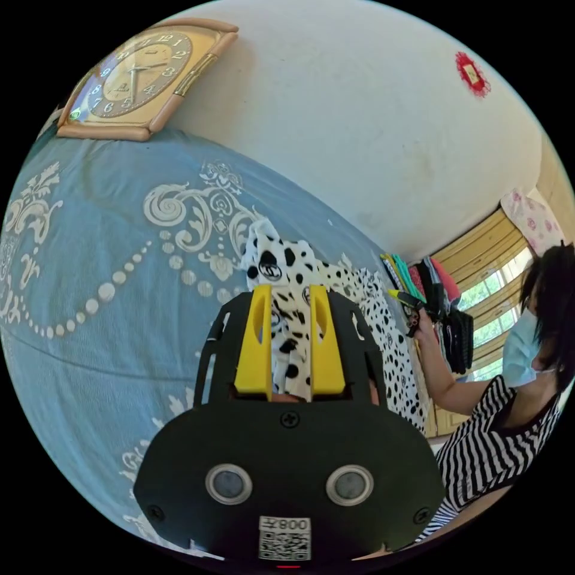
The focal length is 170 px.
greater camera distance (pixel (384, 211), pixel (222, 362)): pixel (384, 211)
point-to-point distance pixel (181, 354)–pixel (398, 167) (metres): 1.01
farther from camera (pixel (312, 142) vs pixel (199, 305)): pixel (312, 142)
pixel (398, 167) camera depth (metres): 0.57
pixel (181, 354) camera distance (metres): 0.16
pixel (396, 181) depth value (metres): 0.65
